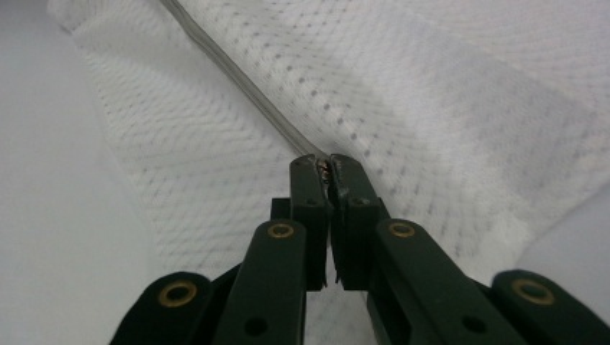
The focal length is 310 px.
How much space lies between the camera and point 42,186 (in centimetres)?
17.1

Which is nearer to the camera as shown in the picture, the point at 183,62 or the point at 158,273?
the point at 158,273

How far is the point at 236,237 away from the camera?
0.12 meters

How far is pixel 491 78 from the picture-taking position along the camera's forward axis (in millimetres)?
130

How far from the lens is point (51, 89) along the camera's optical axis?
0.20 meters

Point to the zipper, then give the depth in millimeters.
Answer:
[238,79], 144 millimeters

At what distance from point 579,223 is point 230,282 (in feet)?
0.38

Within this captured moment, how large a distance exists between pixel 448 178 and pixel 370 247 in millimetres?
62

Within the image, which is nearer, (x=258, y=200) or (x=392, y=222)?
(x=392, y=222)

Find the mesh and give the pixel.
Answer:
[448,86]

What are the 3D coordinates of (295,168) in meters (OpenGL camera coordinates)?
(-0.003, 0.001, -0.093)

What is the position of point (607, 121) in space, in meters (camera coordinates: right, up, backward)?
(0.110, 0.018, -0.113)

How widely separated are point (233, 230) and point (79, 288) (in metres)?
0.08

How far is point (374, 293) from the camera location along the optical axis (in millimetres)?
74

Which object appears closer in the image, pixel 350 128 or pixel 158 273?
pixel 350 128

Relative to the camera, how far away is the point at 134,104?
0.566 feet

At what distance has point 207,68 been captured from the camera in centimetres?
15.9

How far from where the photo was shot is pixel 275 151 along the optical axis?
0.418 feet

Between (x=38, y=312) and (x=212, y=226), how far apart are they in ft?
0.32
